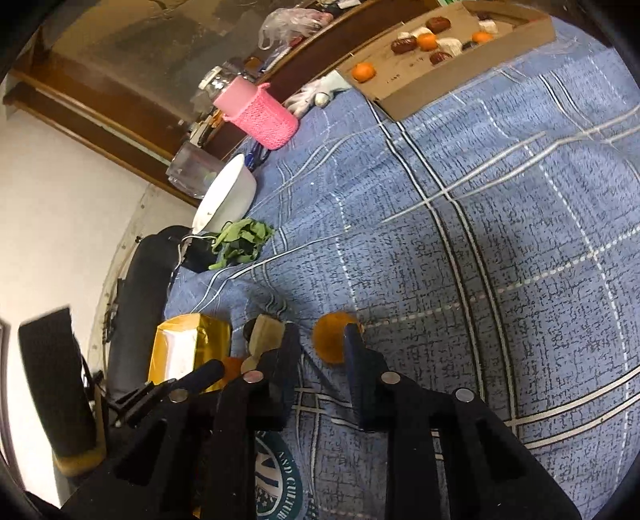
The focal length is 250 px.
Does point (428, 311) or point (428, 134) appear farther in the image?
point (428, 134)

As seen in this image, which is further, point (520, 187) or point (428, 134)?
point (428, 134)

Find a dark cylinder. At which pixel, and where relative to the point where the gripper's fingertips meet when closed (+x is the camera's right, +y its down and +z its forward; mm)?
(140,304), offset (-831, 141, 797)

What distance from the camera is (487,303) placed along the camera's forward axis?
107 millimetres

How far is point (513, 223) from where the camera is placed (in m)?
0.106

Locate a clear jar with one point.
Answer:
[192, 170]

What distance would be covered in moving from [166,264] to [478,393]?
1284 mm

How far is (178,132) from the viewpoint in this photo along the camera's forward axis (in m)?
0.960

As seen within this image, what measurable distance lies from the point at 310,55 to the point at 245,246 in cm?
64.6

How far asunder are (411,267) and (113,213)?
1592 mm

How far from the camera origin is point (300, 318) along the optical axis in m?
0.186

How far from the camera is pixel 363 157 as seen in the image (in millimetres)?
214

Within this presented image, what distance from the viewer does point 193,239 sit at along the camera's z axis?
1.168 ft

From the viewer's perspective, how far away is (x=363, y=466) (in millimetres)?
105

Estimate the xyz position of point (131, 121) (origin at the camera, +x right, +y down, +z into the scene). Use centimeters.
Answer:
(-90.0, -70.5, 77.3)

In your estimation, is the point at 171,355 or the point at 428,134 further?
the point at 171,355

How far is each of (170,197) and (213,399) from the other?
1666mm

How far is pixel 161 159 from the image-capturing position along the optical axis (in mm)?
1104

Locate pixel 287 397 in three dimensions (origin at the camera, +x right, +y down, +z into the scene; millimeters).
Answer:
(-11, 47, 79)
